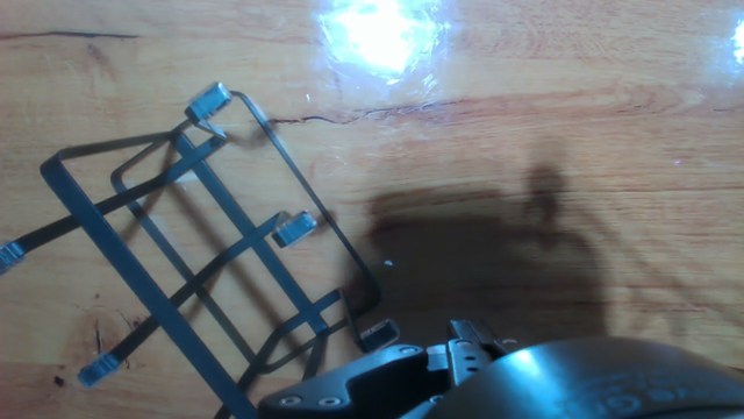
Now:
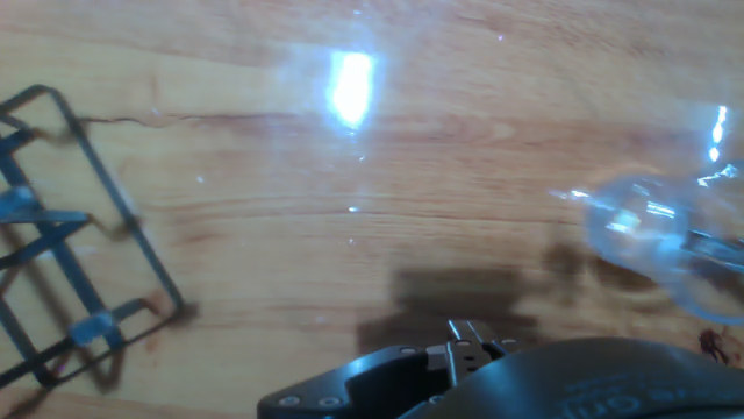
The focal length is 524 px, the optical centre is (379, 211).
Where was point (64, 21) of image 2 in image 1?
[246, 24]
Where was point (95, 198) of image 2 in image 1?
[290, 196]
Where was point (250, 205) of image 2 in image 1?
[437, 192]
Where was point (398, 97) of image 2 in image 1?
[584, 71]
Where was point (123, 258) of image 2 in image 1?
[320, 252]
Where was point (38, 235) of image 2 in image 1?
[239, 236]
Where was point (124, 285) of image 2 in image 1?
[322, 277]
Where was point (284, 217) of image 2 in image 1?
[471, 201]
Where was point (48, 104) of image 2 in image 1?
[237, 108]
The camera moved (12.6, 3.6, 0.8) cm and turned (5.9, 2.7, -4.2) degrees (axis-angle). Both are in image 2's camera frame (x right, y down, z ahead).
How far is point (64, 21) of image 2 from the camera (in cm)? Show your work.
Match in image 1: (246, 24)
Lens distortion: small
With the camera's turn undone = (246, 24) rotated by (-5.9, -2.7, 4.2) degrees = (236, 71)
Parallax in x = 236 − 64 = 172 px
Pixels from centre = 236 − 379 = -143 px
Depth = (focal length × move right − pixels from centre × move ahead) ÷ parallax = (524 × 12.6 − (-143) × 0.8) ÷ 172 = (6602.4 − (-114.4)) ÷ 172 = 6716.8 ÷ 172 = 39.1 cm
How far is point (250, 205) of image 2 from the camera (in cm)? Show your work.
Match in image 1: (437, 192)
Lens distortion: small
With the camera's turn undone = (437, 192) rotated by (-5.9, -2.7, 4.2) degrees = (411, 249)
Parallax in x = 411 − 250 = 161 px
Pixels from centre = 411 − 379 = 32 px
Depth = (focal length × move right − pixels from centre × move ahead) ÷ parallax = (524 × 12.6 − 32 × 0.8) ÷ 161 = (6602.4 − 25.6) ÷ 161 = 6576.8 ÷ 161 = 40.8 cm
